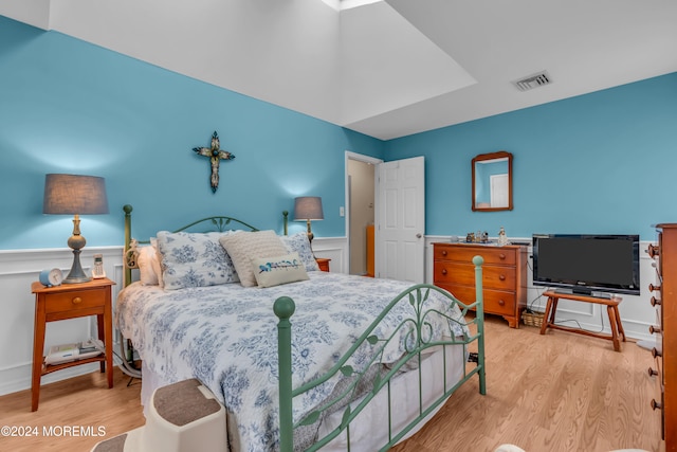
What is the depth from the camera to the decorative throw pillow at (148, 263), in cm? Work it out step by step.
Opposite edges: (146, 245), (151, 285)
Physical size across the view ≈ 29.5 cm
Size in pixels = sqrt((151 - 146)^2 + (285 - 245)^2) = 40 px
Focal length ≈ 320 px
Distance from the camera = focal length * physical size / size in pixels = 320 * 29.5 / 40 = 236.0 cm
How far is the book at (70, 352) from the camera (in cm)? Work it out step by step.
Opposite edges: (45, 358), (103, 346)
Physical size across the view ≈ 39.8 cm
Size in pixels = sqrt((103 - 45)^2 + (358 - 346)^2) = 59 px
Distance from the camera = focal length * physical size / size in pixels = 320 * 39.8 / 59 = 215.9 cm
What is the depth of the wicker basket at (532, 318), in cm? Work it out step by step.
Opposite edges: (521, 316), (542, 320)
Physical size across the view ≈ 23.0 cm
Size in pixels = sqrt((542 - 521)^2 + (320 - 316)^2) = 21 px
Distance from the camera = focal length * physical size / size in pixels = 320 * 23.0 / 21 = 350.5 cm
